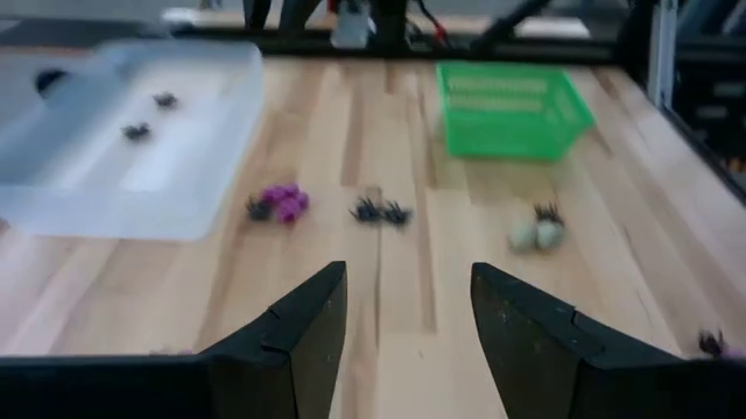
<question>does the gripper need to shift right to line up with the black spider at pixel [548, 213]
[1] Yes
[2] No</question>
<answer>[1]</answer>
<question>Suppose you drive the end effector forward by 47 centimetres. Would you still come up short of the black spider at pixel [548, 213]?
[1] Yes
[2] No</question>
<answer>[2]</answer>
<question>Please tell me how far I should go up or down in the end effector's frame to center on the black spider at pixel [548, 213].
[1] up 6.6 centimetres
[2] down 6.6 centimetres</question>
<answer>[2]</answer>
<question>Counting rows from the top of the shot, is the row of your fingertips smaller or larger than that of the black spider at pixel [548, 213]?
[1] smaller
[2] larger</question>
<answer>[2]</answer>
